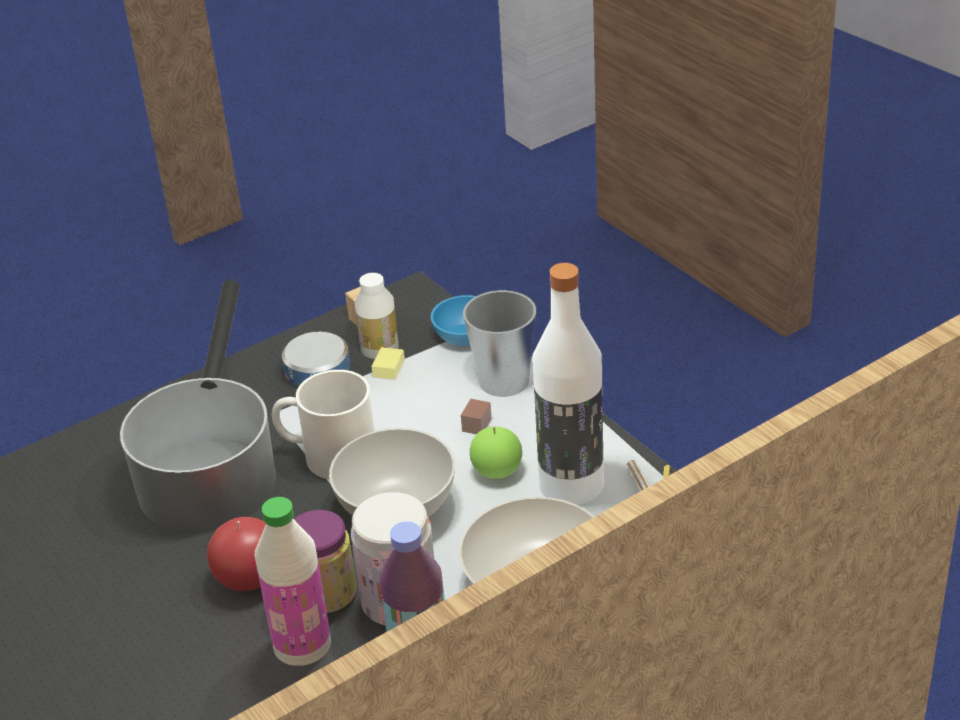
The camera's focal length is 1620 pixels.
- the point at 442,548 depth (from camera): 1.82 m
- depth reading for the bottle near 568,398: 1.77 m
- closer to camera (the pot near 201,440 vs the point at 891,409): the point at 891,409
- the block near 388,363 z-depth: 2.07 m
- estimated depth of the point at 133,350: 3.62 m
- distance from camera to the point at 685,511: 1.25 m
